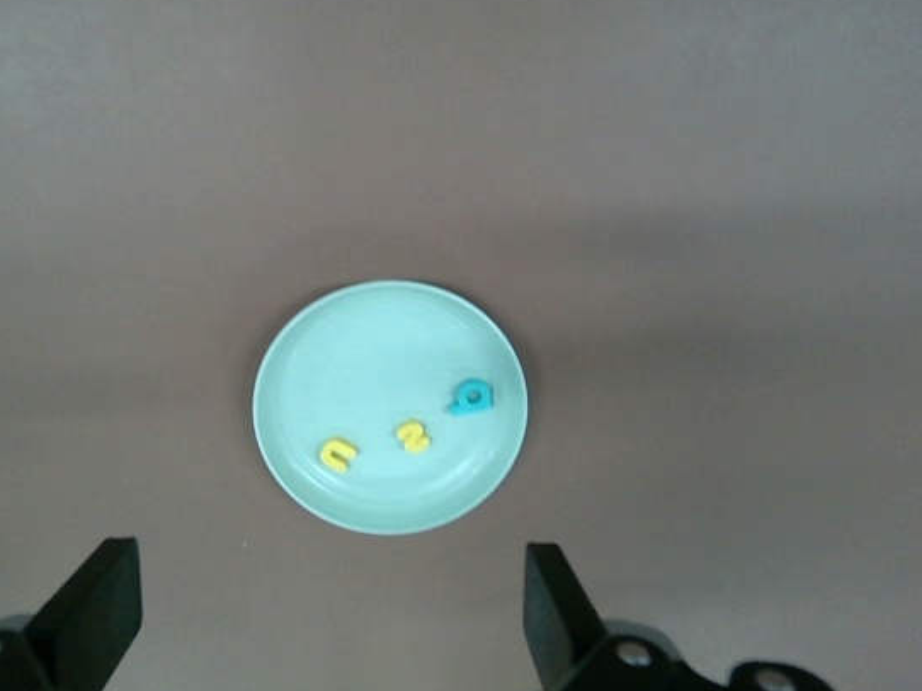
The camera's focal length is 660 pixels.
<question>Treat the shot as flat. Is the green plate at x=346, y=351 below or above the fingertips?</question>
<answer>Above.</answer>
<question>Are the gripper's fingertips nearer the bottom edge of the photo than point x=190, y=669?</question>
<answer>No.</answer>
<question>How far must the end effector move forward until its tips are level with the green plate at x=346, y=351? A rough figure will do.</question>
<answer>Approximately 32 cm.</answer>
